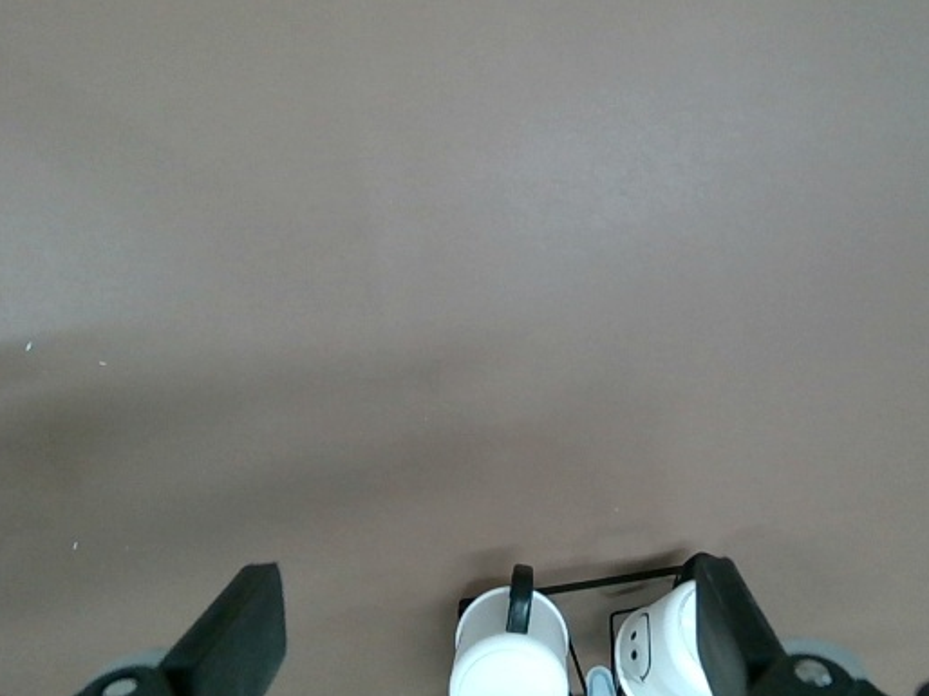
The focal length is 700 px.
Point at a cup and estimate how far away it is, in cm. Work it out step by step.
Position in the image: (510, 677)
Endpoints: (456, 657), (564, 657)
Size in the image = 564 - 456 = 108 px
Actual size ≈ 7.7 cm
Depth = focal length * actual size / size in the image = 700 * 7.7 / 108 = 49.9 cm
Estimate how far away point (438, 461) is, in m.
0.639
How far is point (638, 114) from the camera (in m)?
0.609
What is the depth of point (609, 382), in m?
0.635
